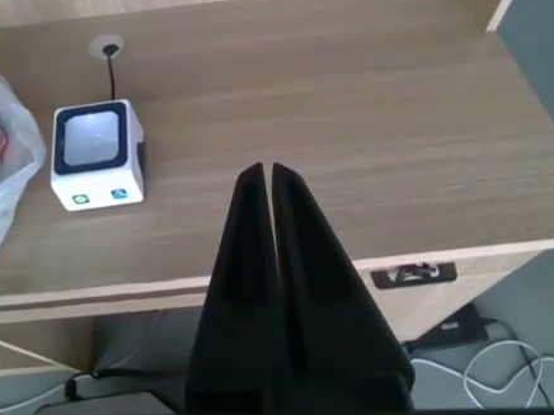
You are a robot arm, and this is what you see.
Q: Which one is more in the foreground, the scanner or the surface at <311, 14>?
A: The scanner and the surface at <311, 14> differ in depth, and the closer of them is the scanner.
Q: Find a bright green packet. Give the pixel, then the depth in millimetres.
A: This photo doesn't show any bright green packet.
